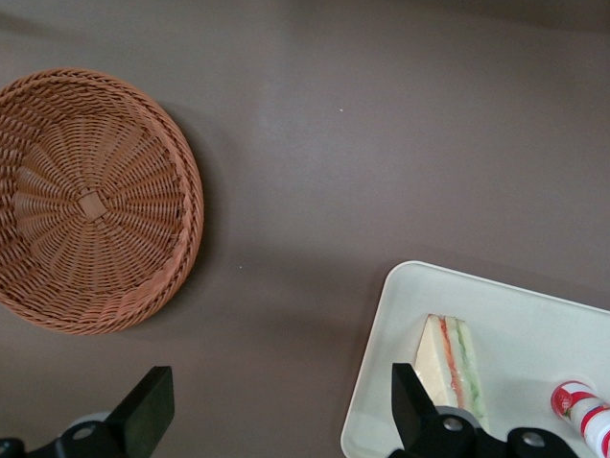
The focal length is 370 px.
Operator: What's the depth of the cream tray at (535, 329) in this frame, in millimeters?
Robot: 434 millimeters
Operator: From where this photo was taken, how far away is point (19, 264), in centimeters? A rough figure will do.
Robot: 46 centimeters
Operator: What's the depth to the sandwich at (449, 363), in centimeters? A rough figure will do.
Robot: 41 centimeters
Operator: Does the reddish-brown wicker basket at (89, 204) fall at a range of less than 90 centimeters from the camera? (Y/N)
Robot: Y
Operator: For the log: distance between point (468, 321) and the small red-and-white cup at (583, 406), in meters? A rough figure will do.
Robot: 0.14 meters
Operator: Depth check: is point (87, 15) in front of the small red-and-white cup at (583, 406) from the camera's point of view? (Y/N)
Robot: N
